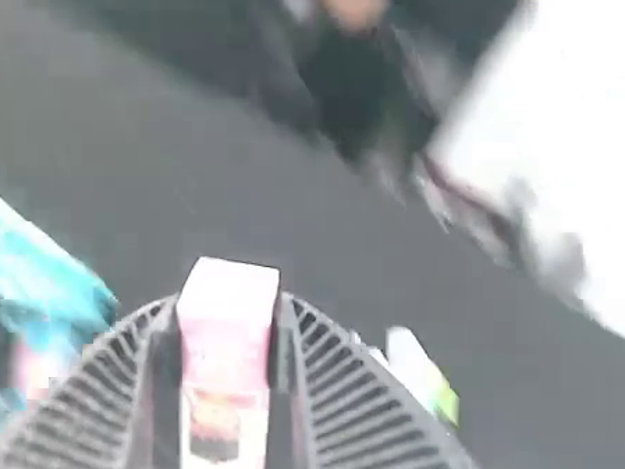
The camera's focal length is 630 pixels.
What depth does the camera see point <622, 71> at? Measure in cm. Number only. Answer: 121.5
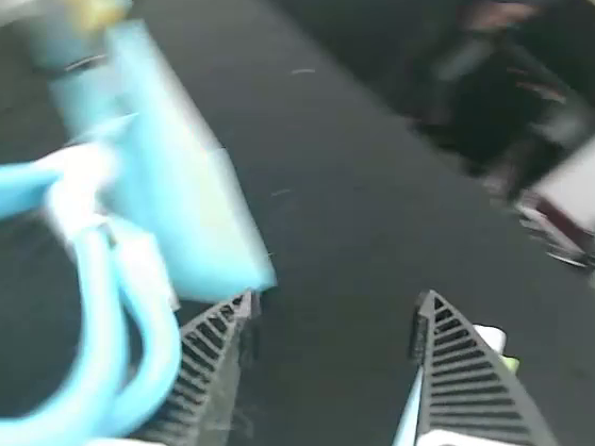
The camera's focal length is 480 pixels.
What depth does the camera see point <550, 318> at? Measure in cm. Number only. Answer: 41.3
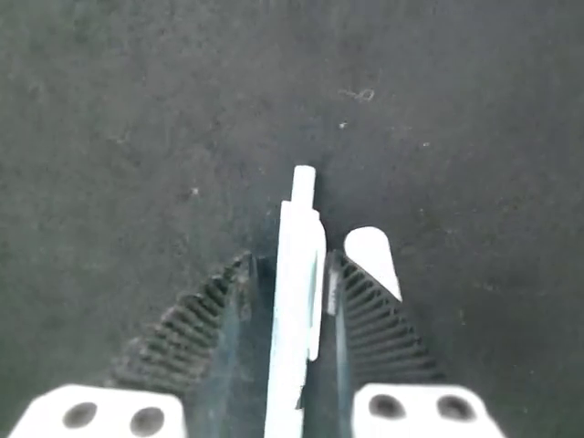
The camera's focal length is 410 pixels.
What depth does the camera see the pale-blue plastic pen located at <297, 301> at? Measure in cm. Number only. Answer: 12.1
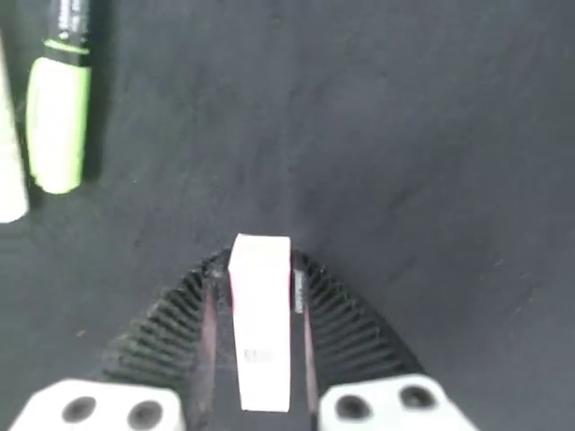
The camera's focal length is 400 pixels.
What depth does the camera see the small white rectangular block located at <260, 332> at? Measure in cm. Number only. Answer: 12.9
